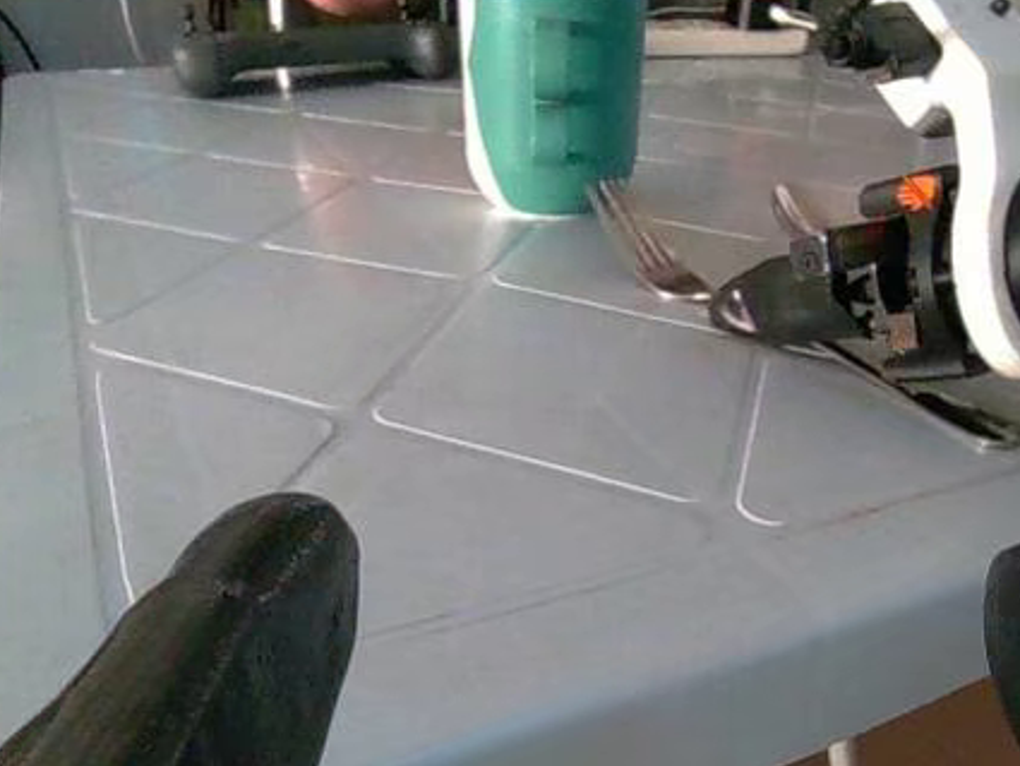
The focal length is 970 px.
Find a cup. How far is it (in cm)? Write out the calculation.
Position in the image: (553, 44)
Opposite edges: (463, 83), (640, 96)
Apparent span = √((640 − 463)² + (96 − 83)²) = 177 px
Real span ≈ 7.4 cm
Distance = focal length × real span / apparent span = 970 × 7.4 / 177 = 40.6 cm
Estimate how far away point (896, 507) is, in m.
0.23
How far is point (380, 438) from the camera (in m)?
0.26
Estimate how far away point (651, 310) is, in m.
0.34
